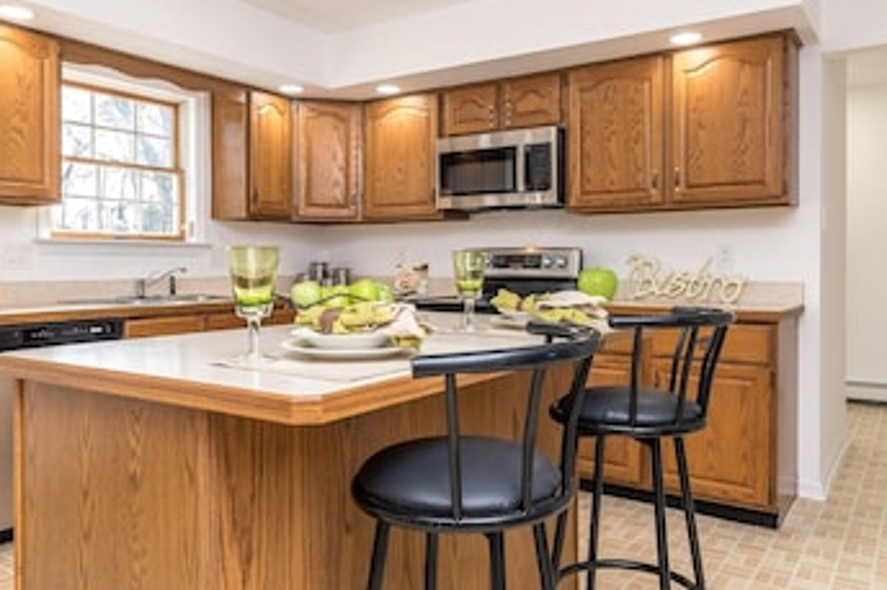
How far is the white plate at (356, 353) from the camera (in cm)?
140.5
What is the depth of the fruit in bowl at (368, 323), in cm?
149.7
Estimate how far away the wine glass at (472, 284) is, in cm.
208.0
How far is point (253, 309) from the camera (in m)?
1.421
